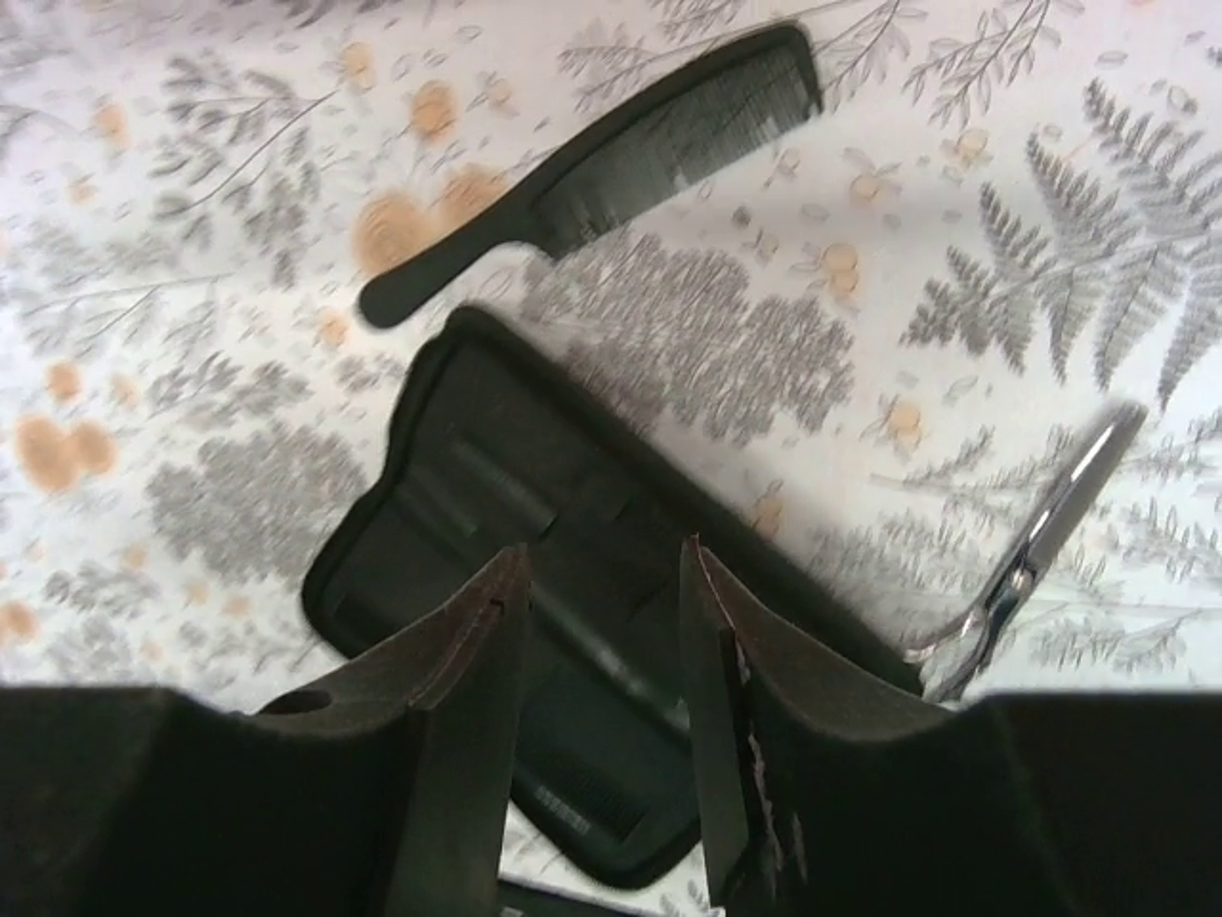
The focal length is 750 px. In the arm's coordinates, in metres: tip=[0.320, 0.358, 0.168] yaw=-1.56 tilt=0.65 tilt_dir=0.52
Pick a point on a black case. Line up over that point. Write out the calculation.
Black case: pixel (506, 453)
Where the gripper would land: (750, 402)
Offset right in the picture ≈ -0.088 m
Offset up in the picture ≈ -0.022 m
Picture right, in the arm's axes = (cos(yaw), sin(yaw)) = (cos(-1.56), sin(-1.56)) = (0.011, -1.000)
Picture up, in the arm's axes = (-sin(yaw), cos(yaw)) = (1.000, 0.011)
Move = offset right × picture right + offset up × picture up = -0.088 × (0.011, -1.000) + (-0.022) × (1.000, 0.011) = (-0.023, 0.088) m
Goal = tip + move = (0.320, 0.358) + (-0.023, 0.088) = (0.297, 0.446) m
Length of the move = √((-0.023)² + 0.088²) = 0.091 m
Lined up before the move (within 0.02 m)? 0.091 ≥ 0.02, so no
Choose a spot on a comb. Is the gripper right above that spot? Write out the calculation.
Comb: pixel (745, 94)
Where the gripper would land: (750, 402)
Offset right in the picture ≈ -0.007 m
Offset up in the picture ≈ 0.105 m
Picture right, in the arm's axes = (cos(yaw), sin(yaw)) = (cos(-1.56), sin(-1.56)) = (0.011, -1.000)
Picture up, in the arm's axes = (-sin(yaw), cos(yaw)) = (1.000, 0.011)
Move = offset right × picture right + offset up × picture up = -0.007 × (0.011, -1.000) + 0.105 × (1.000, 0.011) = (0.105, 0.008) m
Goal = tip + move = (0.320, 0.358) + (0.105, 0.008) = (0.425, 0.366) m
Length of the move = √(0.105² + 0.008²) = 0.105 m
Lined up (within 0.02 m)? 0.105 ≥ 0.02, so no
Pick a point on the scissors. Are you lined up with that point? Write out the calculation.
Scissors: pixel (1024, 564)
Where the gripper would land: (750, 402)
Offset right in the picture ≈ 0.100 m
Offset up in the picture ≈ -0.052 m
Picture right, in the arm's axes = (cos(yaw), sin(yaw)) = (cos(-1.56), sin(-1.56)) = (0.011, -1.000)
Picture up, in the arm's axes = (-sin(yaw), cos(yaw)) = (1.000, 0.011)
Move = offset right × picture right + offset up × picture up = 0.100 × (0.011, -1.000) + (-0.052) × (1.000, 0.011) = (-0.051, -0.101) m
Goal = tip + move = (0.320, 0.358) + (-0.051, -0.101) = (0.269, 0.257) m
Length of the move = √((-0.051)² + (-0.101)²) = 0.113 m
Lined up (within 0.02 m)? 0.113 ≥ 0.02, so no
